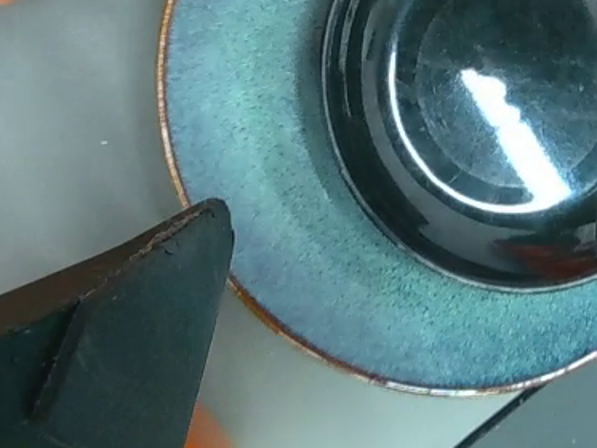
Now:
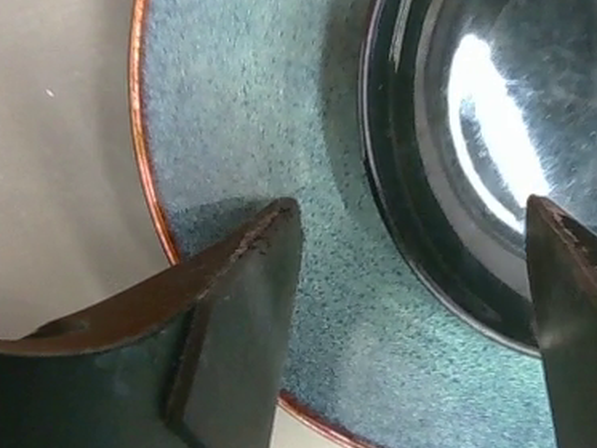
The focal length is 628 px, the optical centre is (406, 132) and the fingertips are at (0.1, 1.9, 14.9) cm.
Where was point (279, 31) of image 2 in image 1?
[261, 74]
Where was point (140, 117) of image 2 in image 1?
[169, 146]
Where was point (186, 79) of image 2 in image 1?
[197, 116]
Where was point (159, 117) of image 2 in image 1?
[182, 145]
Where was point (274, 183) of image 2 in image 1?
[271, 185]
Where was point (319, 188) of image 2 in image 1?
[306, 185]
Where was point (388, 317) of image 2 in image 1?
[372, 278]
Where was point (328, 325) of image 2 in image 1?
[326, 287]
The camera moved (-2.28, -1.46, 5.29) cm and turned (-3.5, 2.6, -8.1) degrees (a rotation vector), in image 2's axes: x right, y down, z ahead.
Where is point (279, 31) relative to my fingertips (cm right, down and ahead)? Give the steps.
Match in image 1: (261, 74)
Lens distortion: small
Without the rotation = (261, 74) rotated by (3.5, -2.6, 8.1) degrees = (242, 12)
Shift in x = 242 - 279 = -37 px
Pixels from centre = 242 - 406 = -164 px
Depth = (focal length * move right - pixels from centre * move ahead) / shift = (628 * (-2.28) - (-164) * 5.29) / (-37) = (-1431.84 - (-867.56)) / (-37) = -564.28 / (-37) = 15.3 cm
Right of the camera = (x - centre x) * depth / focal length = (279 - 406) * 15.3 / 628 = -3.1 cm
Down from the camera = (y - centre y) * depth / focal length = (31 - 132) * 15.3 / 628 = -2.5 cm
Offset = (right, down, depth) - fingertips = (-3.1, -2.5, 15.3) - (0.1, 1.9, 14.9) = (-3.2, -4.4, 0.4) cm
Between the fingers? no
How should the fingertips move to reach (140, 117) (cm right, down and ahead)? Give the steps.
Match in image 1: (169, 146)
Lens distortion: small
Without the rotation = (169, 146) rotated by (3.5, -2.6, 8.1) degrees = (139, 71)
Shift in y = 71 - 117 = -46 px
Pixels from centre = 71 - 132 = -61 px
Depth = (focal length * move down - pixels from centre * move ahead) / shift = (628 * (-1.46) - (-61) * 5.29) / (-46) = (-916.88 - (-322.69)) / (-46) = -594.19 / (-46) = 12.9 cm
Right of the camera = (x - centre x) * depth / focal length = (140 - 406) * 12.9 / 628 = -5.5 cm
Down from the camera = (y - centre y) * depth / focal length = (117 - 132) * 12.9 / 628 = -0.3 cm
Offset = (right, down, depth) - fingertips = (-5.5, -0.3, 12.9) - (0.1, 1.9, 14.9) = (-5.6, -2.2, -2.0) cm
Between the fingers? no
